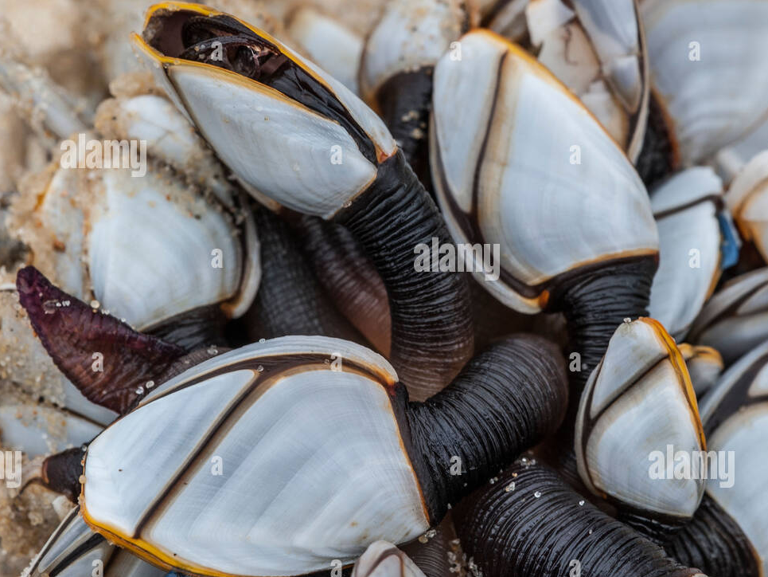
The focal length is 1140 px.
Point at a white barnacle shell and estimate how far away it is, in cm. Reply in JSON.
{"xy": [260, 464], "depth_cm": 11.2}
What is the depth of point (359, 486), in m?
0.114
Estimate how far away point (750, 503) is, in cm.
13.3
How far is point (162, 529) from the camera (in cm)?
11.0
